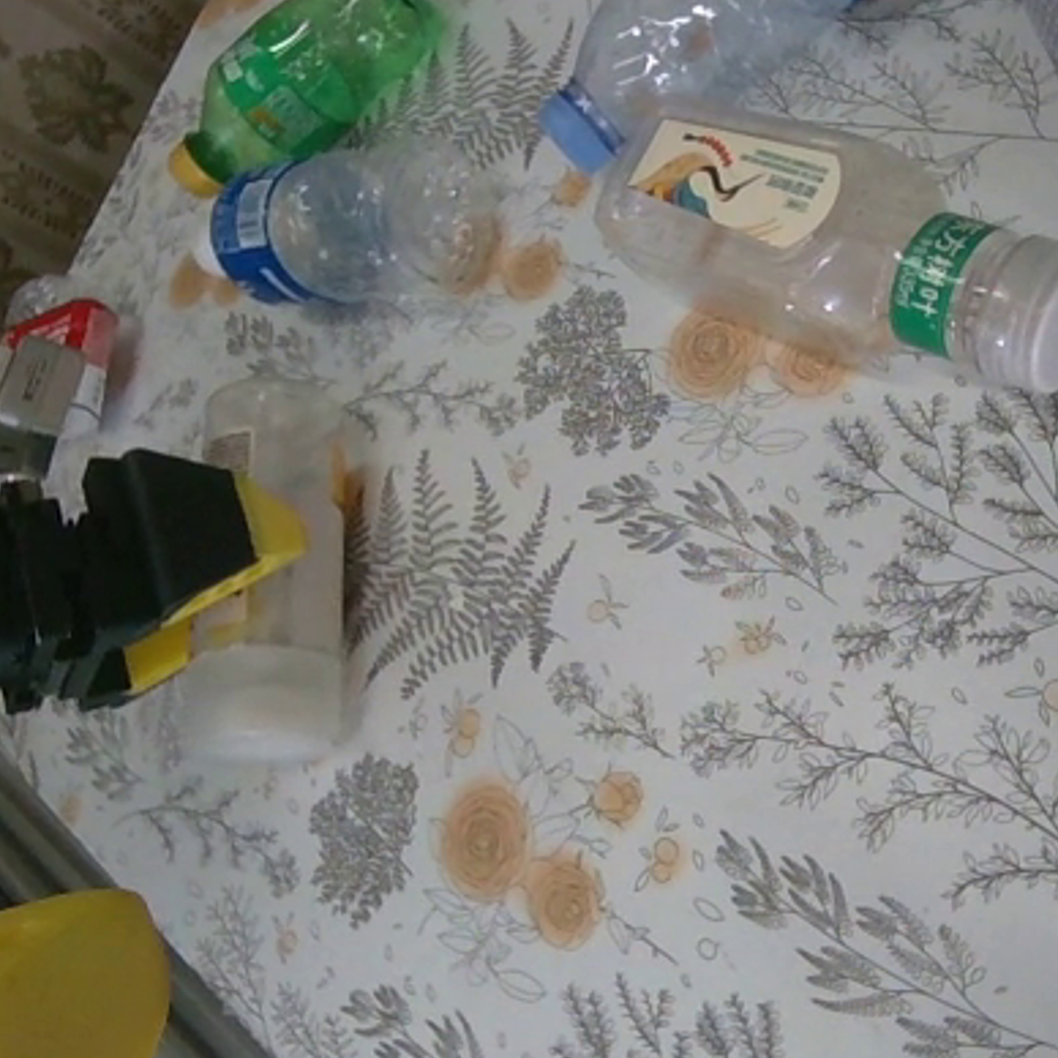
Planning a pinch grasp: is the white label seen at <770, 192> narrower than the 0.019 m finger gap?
No
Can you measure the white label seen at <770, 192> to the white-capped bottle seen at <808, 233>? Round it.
0.02 m
